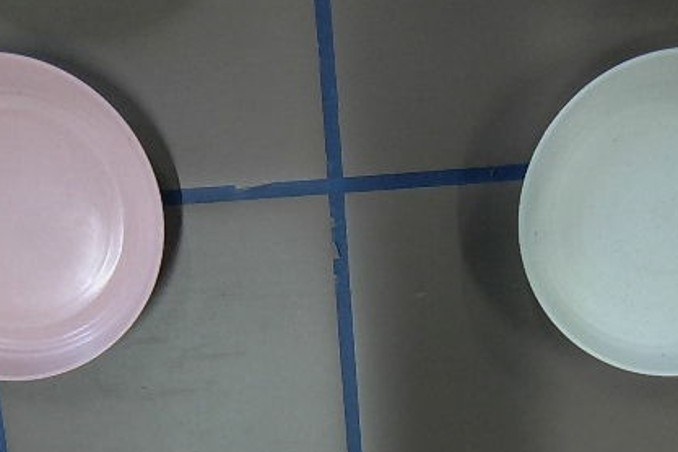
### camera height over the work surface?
49.5 centimeters

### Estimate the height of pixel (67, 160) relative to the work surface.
0.0 centimeters

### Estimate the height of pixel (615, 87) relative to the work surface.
1.9 centimeters

